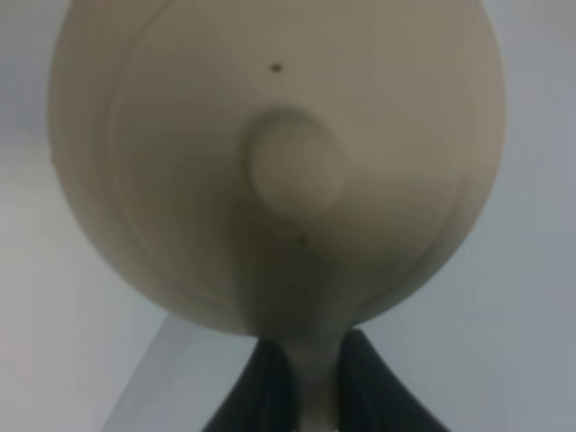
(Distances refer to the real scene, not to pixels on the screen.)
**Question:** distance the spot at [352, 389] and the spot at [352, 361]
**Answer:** around 0.7 cm

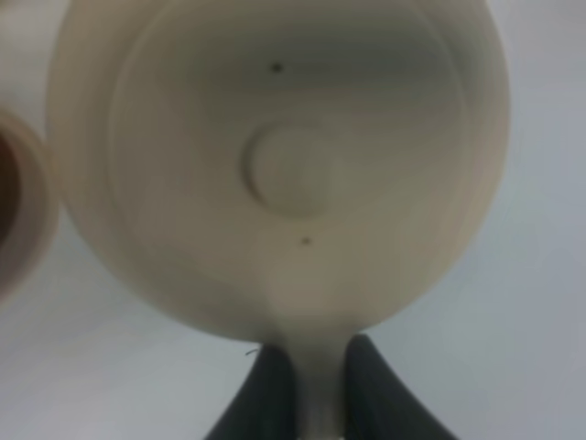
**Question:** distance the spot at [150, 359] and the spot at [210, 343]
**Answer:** around 3.7 cm

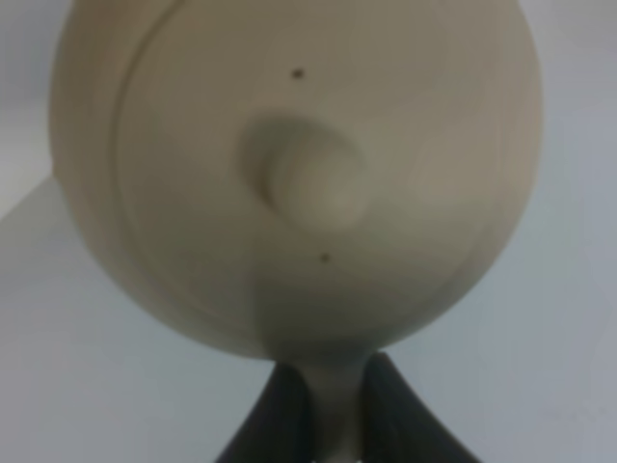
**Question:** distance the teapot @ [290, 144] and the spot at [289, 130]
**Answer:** around 0.3 cm

